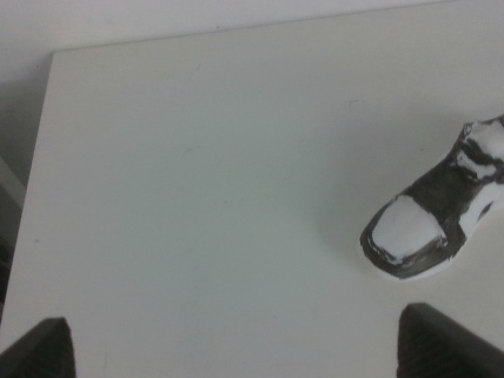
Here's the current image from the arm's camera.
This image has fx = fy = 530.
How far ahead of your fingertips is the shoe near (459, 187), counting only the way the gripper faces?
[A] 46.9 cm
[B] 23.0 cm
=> B
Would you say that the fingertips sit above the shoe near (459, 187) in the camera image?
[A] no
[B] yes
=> A
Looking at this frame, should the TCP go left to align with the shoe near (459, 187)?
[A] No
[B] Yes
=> A
